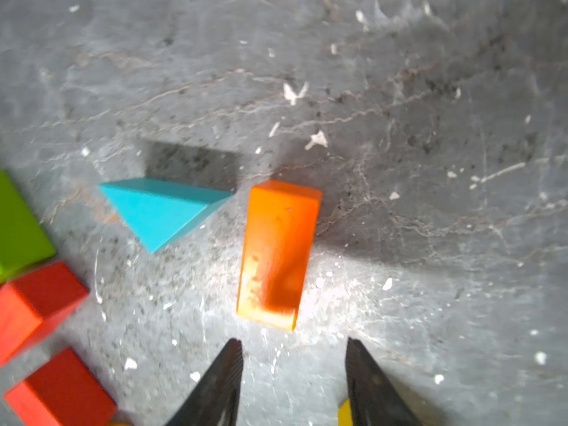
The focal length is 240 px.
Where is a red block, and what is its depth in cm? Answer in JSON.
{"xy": [59, 397], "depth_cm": 16.3}
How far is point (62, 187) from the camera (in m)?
0.150
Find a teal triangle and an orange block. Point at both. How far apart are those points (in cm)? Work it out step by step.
Teal triangle: pixel (161, 207), depth: about 10.7 cm
Orange block: pixel (284, 206), depth: about 9.8 cm
Difference across the image: about 5.6 cm
Depth difference = 10.7 - 9.8 = 0.9 cm
Straight-line distance = sqrt(difference across the image^2 + depth difference^2) = sqrt(5.6^2 + 0.9^2) = 5.7 cm
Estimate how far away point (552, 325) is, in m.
0.119
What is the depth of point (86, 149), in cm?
14.1
